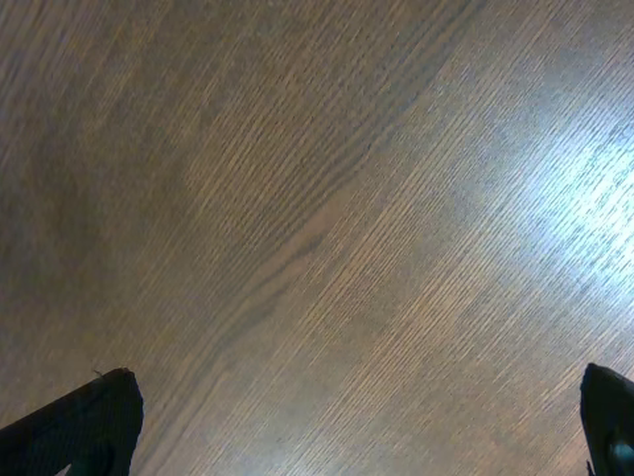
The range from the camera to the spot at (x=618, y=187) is 23.9 cm.
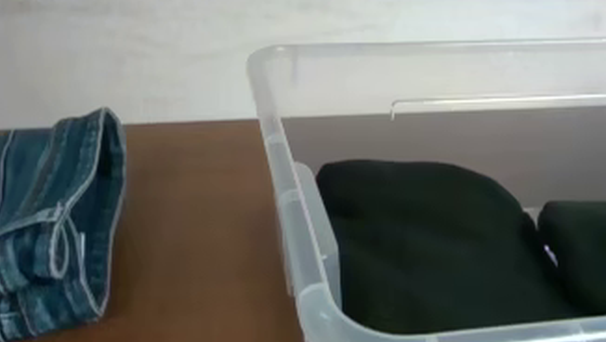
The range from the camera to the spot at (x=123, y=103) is 62.1 cm.
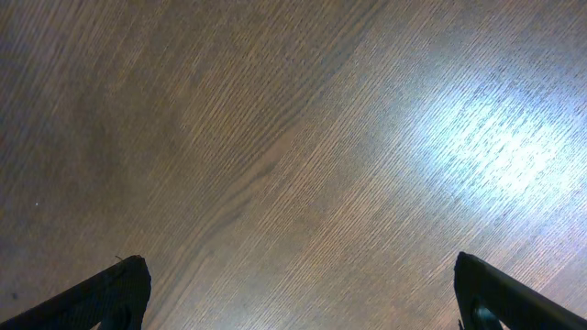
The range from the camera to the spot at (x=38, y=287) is 27.3 cm.
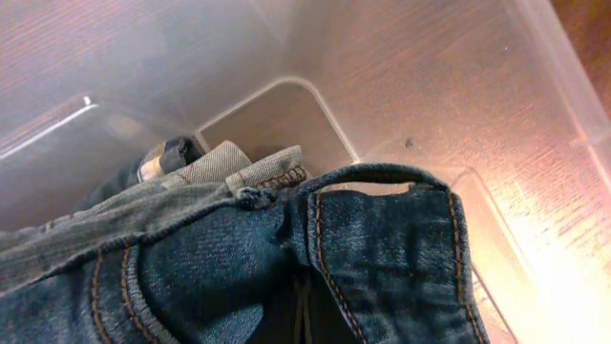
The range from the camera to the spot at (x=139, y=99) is 18.4 cm.
